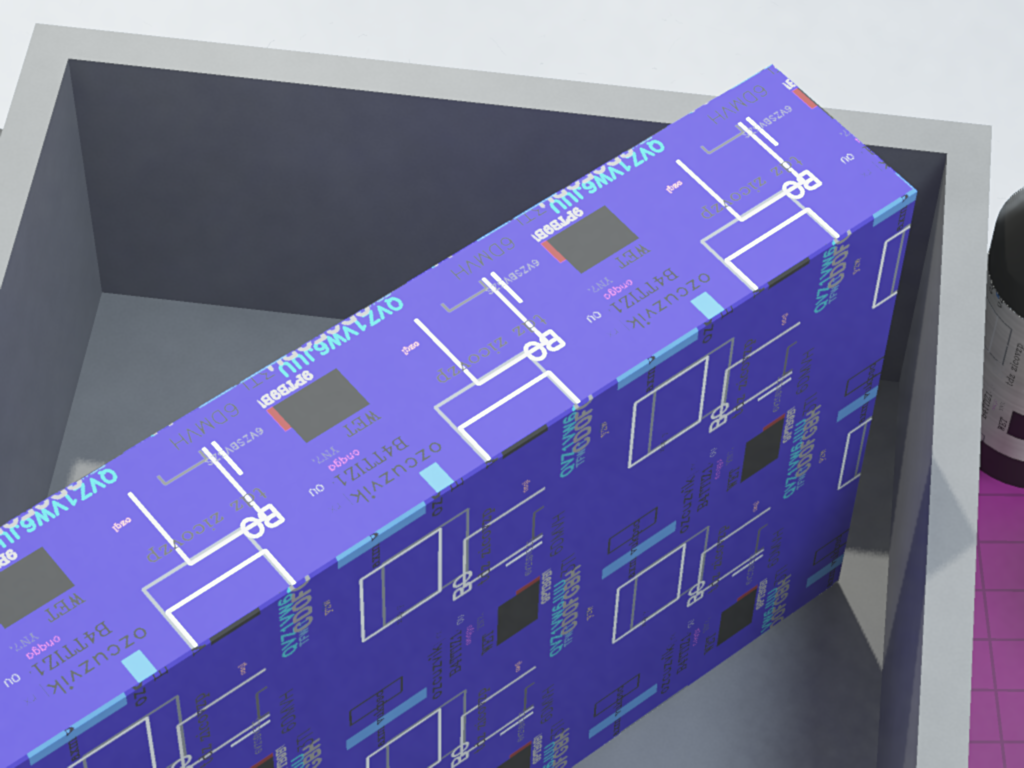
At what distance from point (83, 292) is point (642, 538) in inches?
9.77

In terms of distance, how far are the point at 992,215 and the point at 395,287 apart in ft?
3.76

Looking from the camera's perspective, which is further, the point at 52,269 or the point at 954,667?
the point at 52,269

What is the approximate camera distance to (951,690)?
0.79 metres

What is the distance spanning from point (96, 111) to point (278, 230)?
2.95 inches

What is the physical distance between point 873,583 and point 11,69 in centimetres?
130.8

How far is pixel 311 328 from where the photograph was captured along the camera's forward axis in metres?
1.01

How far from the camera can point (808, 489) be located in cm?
88.3

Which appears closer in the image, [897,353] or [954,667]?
[954,667]

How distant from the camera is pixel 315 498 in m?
0.73

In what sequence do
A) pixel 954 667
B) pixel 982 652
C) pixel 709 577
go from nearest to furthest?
pixel 954 667 → pixel 709 577 → pixel 982 652

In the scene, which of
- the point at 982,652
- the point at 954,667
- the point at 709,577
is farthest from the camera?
the point at 982,652

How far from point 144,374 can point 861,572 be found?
248 millimetres

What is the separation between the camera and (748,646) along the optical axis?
0.94m

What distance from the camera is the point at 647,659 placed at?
2.917ft

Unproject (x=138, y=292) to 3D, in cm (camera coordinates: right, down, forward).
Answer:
(-12.8, -3.1, 101.2)

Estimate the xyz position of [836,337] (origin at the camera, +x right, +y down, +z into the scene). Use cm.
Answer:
(9.0, -1.3, 82.4)

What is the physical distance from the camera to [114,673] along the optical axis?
69.9 centimetres

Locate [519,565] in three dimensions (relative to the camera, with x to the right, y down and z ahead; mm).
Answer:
(2, 48, 788)

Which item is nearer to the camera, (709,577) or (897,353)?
(709,577)

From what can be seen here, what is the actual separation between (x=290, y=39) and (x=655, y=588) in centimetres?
135.1

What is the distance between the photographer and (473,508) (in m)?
0.75

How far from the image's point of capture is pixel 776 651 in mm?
934
